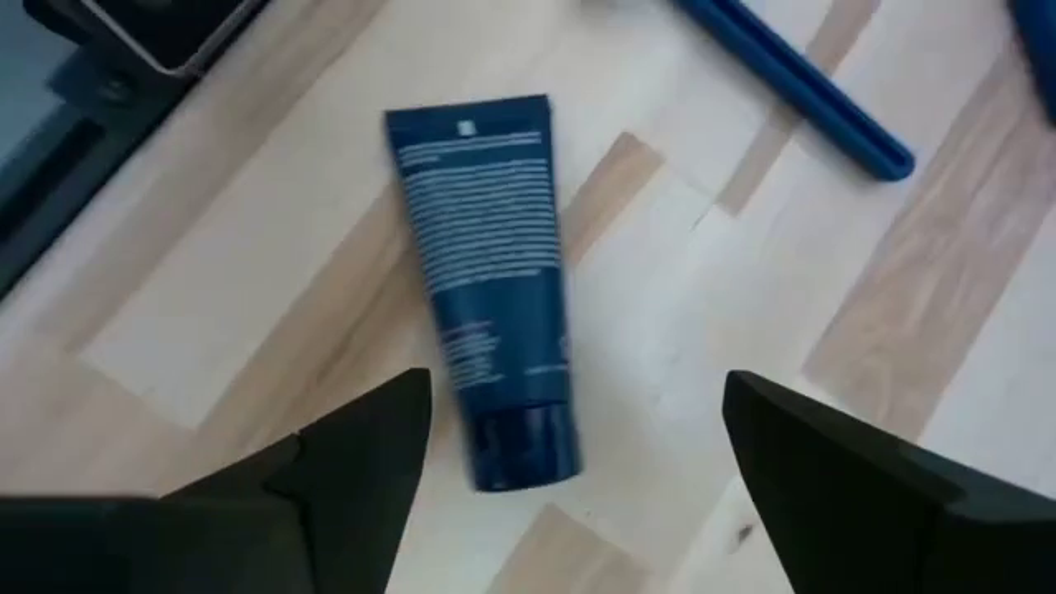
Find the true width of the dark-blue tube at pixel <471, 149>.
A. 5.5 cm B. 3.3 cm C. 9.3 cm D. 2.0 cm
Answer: B. 3.3 cm
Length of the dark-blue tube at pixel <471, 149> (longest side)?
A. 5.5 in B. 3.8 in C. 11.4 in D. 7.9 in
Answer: B. 3.8 in
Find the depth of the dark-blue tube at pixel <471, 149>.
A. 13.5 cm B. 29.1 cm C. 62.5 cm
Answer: A. 13.5 cm
